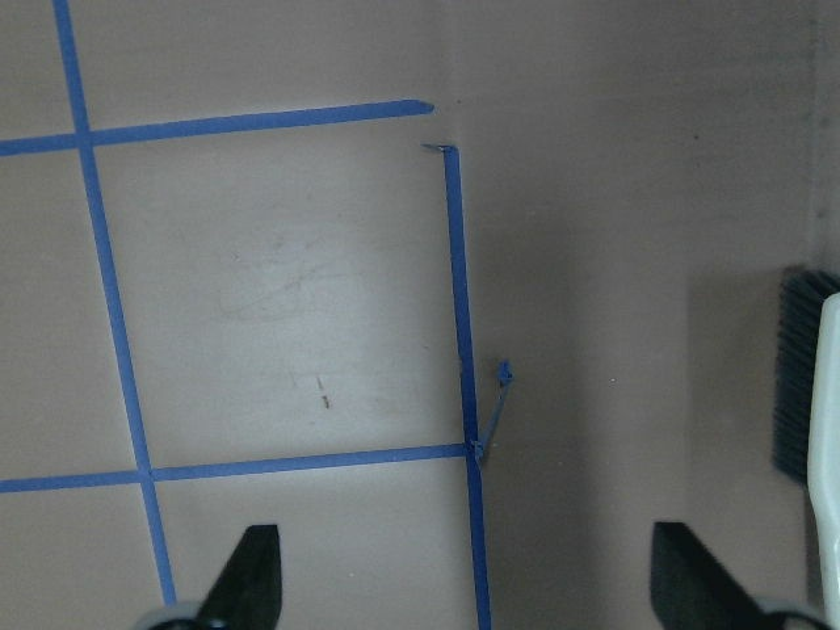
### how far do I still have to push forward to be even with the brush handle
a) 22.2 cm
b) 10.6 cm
a

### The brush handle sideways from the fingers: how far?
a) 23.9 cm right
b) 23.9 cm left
a

